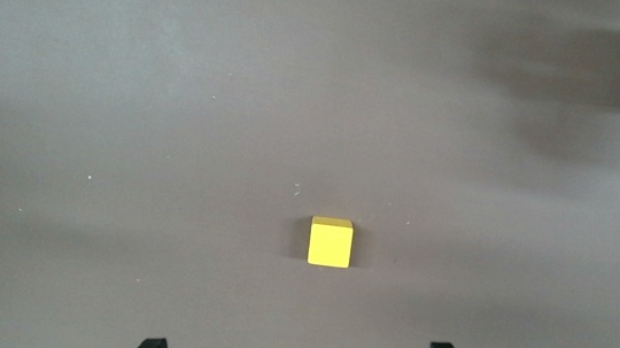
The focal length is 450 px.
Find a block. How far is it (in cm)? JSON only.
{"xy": [332, 244], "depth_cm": 52.8}
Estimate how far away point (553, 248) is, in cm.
58.0
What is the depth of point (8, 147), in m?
0.557
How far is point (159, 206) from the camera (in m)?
0.569
